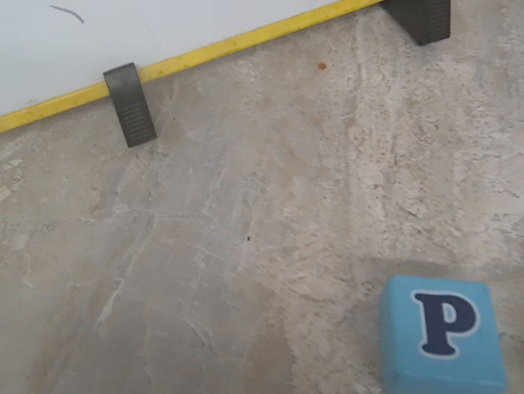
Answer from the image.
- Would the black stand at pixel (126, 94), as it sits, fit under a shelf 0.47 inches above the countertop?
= no
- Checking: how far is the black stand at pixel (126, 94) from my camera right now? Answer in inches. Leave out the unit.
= 7.8
